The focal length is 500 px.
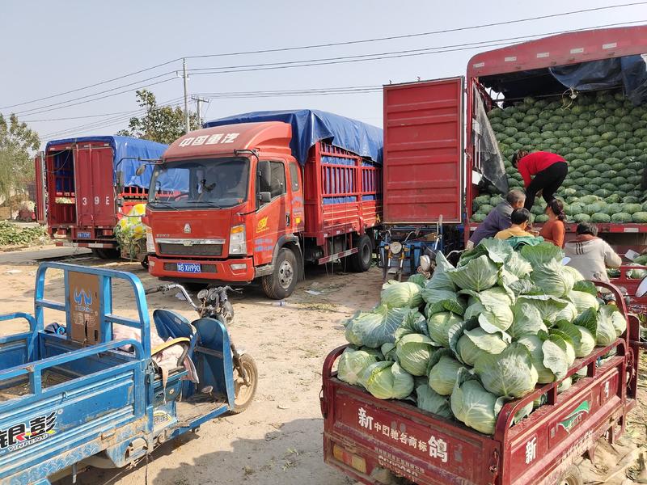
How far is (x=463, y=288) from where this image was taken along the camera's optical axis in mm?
2658

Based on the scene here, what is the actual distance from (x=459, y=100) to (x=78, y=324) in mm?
6064

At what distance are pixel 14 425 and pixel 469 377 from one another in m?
2.16

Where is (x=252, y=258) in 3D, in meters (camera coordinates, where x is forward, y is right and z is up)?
(7.38, -1.05, -0.23)

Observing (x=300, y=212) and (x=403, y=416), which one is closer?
(x=403, y=416)

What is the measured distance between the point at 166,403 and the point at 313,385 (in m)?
1.70

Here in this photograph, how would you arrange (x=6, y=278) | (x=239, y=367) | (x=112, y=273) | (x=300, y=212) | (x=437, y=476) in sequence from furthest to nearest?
(x=6, y=278) > (x=300, y=212) > (x=239, y=367) > (x=112, y=273) > (x=437, y=476)

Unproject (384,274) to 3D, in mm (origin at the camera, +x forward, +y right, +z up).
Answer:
(8312, 1025, -536)

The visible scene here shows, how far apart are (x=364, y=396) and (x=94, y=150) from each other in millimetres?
11803

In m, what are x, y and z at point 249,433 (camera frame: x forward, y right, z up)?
(3.82, -0.57, -1.48)

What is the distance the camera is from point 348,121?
399 inches

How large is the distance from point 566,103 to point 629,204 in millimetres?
2372

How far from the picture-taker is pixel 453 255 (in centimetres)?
632

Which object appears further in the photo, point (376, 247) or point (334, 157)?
point (376, 247)

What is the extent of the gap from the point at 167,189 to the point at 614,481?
6888mm

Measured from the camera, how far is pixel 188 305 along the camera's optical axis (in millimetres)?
8023

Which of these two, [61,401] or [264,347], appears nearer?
[61,401]

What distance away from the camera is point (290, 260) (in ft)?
27.7

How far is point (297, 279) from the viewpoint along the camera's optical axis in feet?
28.5

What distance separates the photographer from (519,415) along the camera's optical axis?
219cm

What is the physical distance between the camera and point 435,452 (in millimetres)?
2252

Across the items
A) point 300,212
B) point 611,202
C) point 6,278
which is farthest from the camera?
point 6,278

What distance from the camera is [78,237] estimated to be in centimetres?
1277
